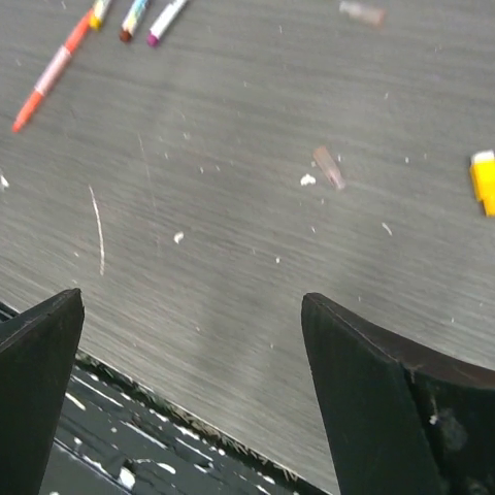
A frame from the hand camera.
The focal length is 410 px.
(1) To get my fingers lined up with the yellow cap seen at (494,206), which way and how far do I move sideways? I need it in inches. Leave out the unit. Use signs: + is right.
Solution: 7.4
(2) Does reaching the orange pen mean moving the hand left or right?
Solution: left
